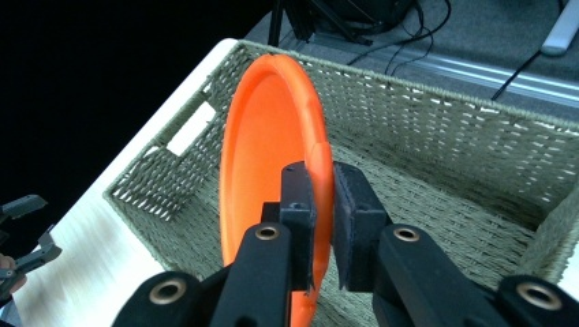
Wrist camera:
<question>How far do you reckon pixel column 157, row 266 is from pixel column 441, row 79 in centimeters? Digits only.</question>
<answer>129.4</answer>
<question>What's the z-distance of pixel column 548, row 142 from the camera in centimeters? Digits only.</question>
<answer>22.1</answer>
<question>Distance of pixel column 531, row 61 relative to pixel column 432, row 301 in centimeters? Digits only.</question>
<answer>149.7</answer>
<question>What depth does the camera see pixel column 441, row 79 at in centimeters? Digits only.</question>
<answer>126.3</answer>
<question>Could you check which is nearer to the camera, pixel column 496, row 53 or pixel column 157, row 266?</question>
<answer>pixel column 157, row 266</answer>
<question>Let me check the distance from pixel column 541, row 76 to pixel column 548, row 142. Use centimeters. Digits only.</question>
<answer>121.1</answer>
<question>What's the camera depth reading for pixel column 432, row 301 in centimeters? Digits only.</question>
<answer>4.7</answer>
